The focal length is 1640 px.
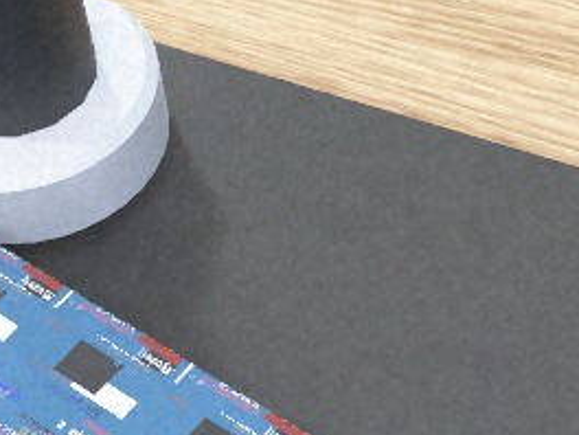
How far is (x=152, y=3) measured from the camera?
5.300 ft

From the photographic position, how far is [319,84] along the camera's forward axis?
60.04 inches

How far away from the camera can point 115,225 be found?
1.891 ft

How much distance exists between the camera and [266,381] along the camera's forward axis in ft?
1.732
